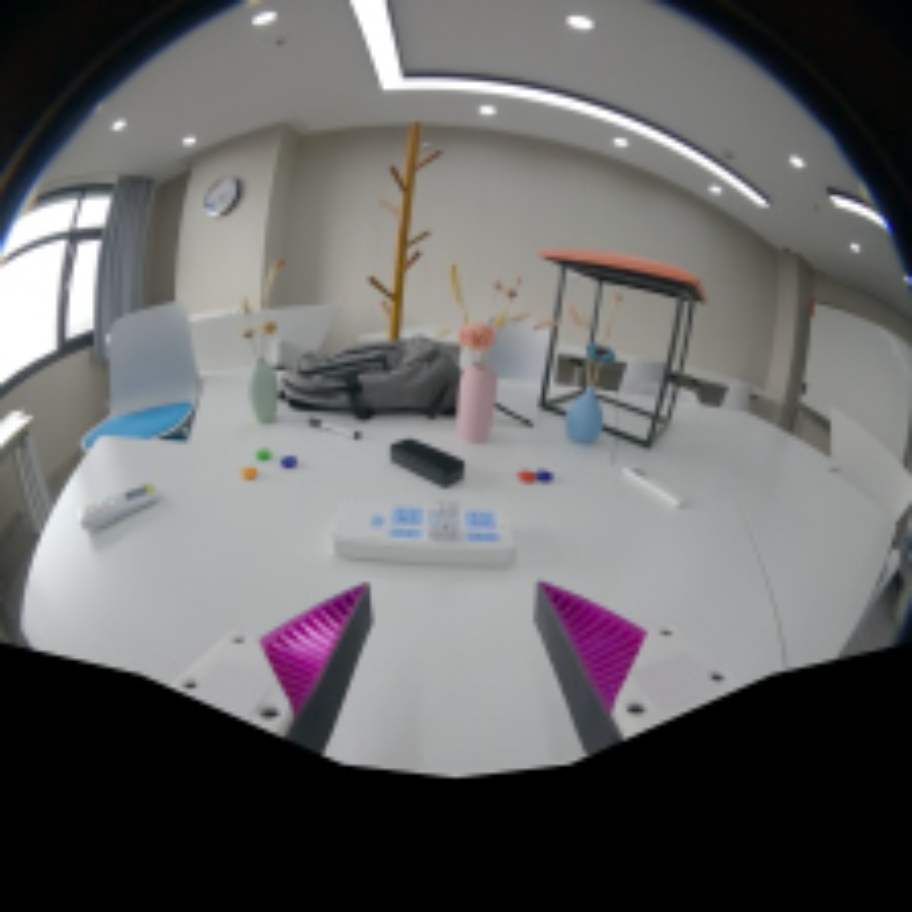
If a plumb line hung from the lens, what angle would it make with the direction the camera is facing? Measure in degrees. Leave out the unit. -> 65
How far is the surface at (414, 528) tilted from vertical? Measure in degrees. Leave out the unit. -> 88
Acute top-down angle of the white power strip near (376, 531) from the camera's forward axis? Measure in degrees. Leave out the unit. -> 86
